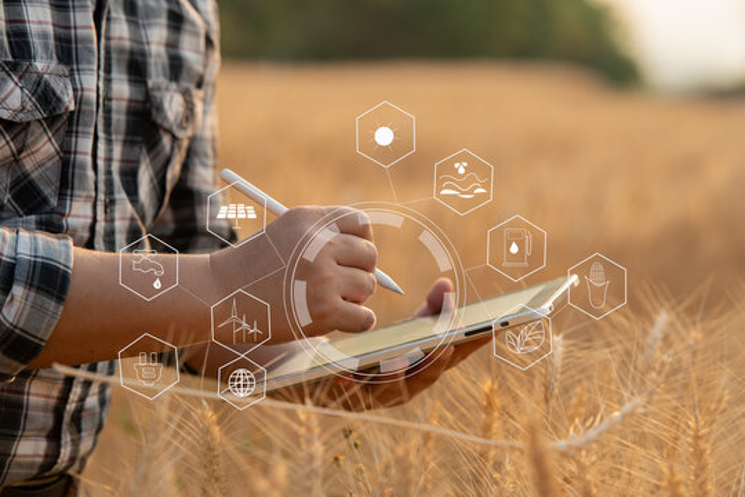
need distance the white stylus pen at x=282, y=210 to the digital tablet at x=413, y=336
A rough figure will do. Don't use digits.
One hundred forty-six millimetres.
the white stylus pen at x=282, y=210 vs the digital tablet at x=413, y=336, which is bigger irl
The digital tablet.
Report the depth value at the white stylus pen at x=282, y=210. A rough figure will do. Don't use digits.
Eight hundred twenty-eight millimetres.
